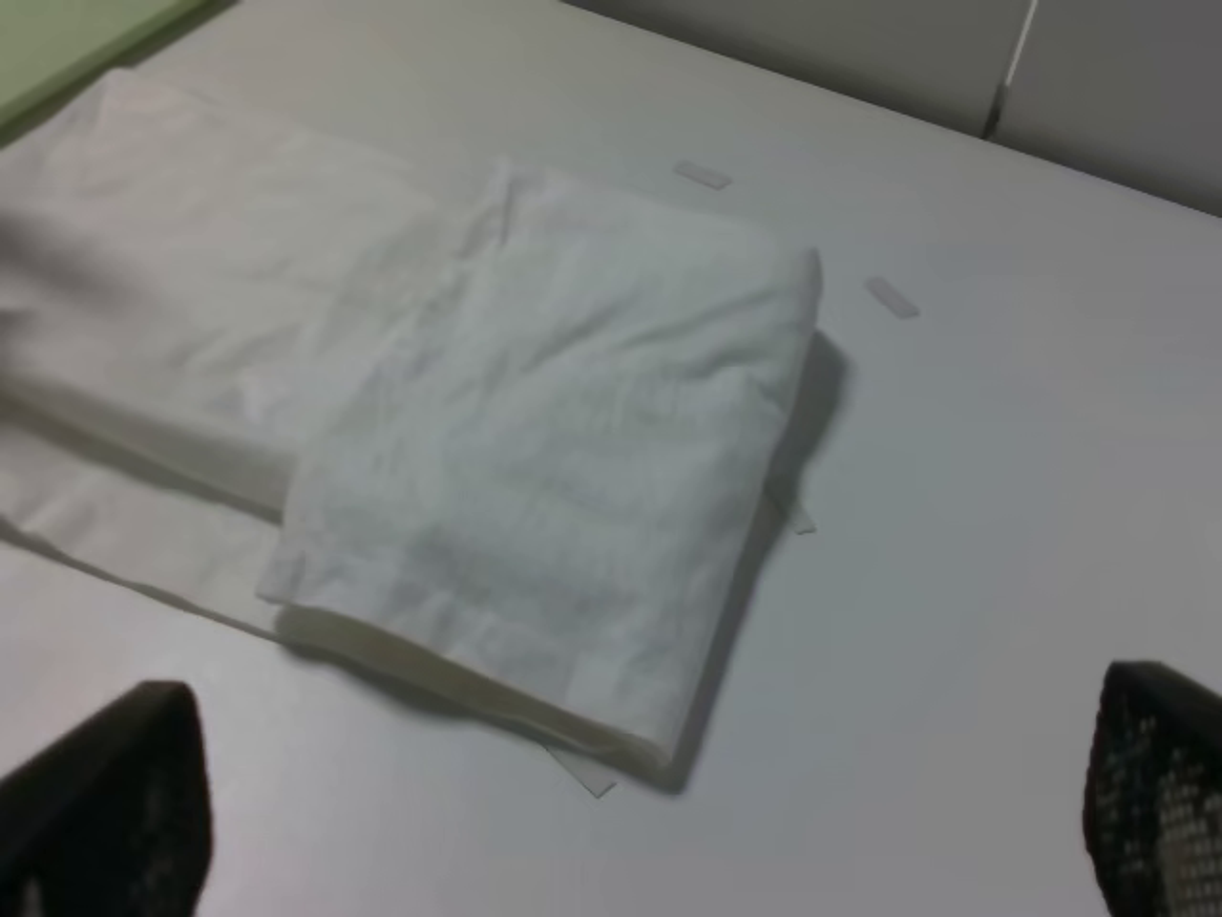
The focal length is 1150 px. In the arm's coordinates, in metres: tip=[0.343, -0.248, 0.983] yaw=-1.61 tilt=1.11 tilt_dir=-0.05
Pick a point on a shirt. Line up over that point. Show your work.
Shirt: pixel (480, 423)
Where the gripper would land: below the image
Gap right in the image ≈ -0.041 m
Gap up in the image ≈ 0.214 m
Image right, in the arm's axes = (cos(yaw), sin(yaw)) = (cos(-1.61), sin(-1.61)) = (-0.039, -0.999)
Image up, in the arm's axes = (-sin(yaw), cos(yaw)) = (0.999, -0.039)
Move = gap right * image right + gap up * image up = -0.041 * (-0.039, -0.999) + 0.214 * (0.999, -0.039) = (0.215, 0.033) m
Goal = tip + move = (0.343, -0.248) + (0.215, 0.033) = (0.558, -0.215) m
Length of the move = sqrt(0.215^2 + 0.033^2) = 0.218 m
Lined up already (within 0.02 m)? 0.218 >= 0.02, so no
